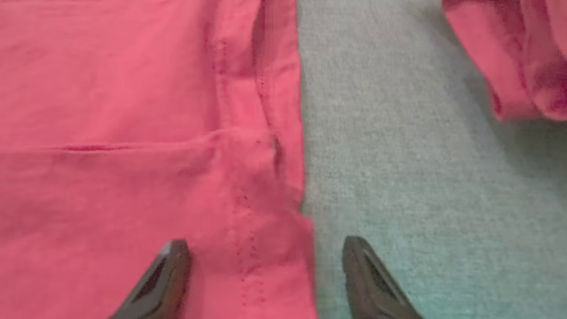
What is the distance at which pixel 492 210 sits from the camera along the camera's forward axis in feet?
0.402

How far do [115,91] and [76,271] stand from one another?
0.077m

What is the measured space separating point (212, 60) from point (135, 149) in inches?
2.20

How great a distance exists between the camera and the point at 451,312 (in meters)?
0.099

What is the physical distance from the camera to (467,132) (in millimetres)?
146

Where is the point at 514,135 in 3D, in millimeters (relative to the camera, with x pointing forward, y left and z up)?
(146, -84, 8)

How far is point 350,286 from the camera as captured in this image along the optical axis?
0.094 m

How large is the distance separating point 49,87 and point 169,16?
62mm

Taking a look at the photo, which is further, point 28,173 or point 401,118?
point 401,118

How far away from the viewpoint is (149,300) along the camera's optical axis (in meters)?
0.082

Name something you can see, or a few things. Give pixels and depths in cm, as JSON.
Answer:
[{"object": "grey sofa", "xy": [460, 259], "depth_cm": 11.0}]

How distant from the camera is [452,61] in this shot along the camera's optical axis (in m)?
0.178

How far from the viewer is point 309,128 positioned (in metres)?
0.144

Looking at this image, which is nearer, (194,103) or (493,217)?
(493,217)

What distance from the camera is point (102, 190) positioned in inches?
4.47

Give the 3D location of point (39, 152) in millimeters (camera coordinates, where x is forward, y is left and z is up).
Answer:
(120, 79, 3)

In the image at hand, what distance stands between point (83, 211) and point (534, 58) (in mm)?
144

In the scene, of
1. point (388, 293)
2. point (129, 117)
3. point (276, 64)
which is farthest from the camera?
point (276, 64)
